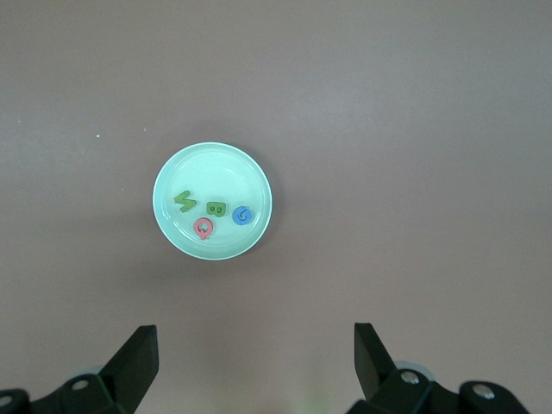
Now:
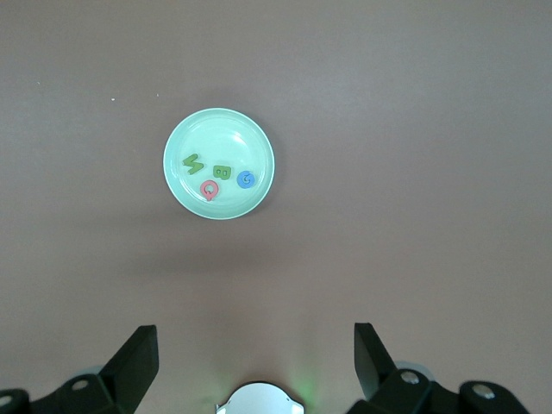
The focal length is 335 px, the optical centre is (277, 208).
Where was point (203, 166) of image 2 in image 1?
[195, 202]
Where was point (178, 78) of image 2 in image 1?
[165, 111]
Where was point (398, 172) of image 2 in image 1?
[406, 201]
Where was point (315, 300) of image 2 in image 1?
[321, 340]
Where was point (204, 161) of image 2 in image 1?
[197, 198]
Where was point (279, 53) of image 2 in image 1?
[273, 80]
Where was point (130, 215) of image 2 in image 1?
[120, 256]
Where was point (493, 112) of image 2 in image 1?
[506, 134]
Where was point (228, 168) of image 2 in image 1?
[223, 204]
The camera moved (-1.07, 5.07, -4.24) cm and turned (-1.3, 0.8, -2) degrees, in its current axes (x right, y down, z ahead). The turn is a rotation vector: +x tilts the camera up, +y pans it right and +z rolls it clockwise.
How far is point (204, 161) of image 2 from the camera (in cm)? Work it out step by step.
Same point in image 1: (197, 198)
Lens distortion: small
With the camera's turn undone = (197, 198) rotated by (1.3, -0.8, 2) degrees = (192, 187)
Disparity in y = 187 - 161 = 26 px
Pixels from centre = 187 - 208 = -21 px
Depth = (focal length × move down - pixels from centre × move ahead) / disparity = (335 × 5.07 - (-21) × (-4.24)) / 26 = (1698.45 - 89.04) / 26 = 1609.41 / 26 = 61.9 cm
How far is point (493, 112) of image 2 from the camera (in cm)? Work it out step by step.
Same point in image 1: (506, 134)
Lens distortion: small
With the camera's turn undone = (506, 134) rotated by (1.3, -0.8, 2) degrees = (503, 135)
Disparity in y = 135 - 112 = 23 px
Pixels from centre = 135 - 208 = -73 px
Depth = (focal length × move down - pixels from centre × move ahead) / disparity = (335 × 5.07 - (-73) × (-4.24)) / 23 = (1698.45 - 309.52) / 23 = 1388.93 / 23 = 60.4 cm
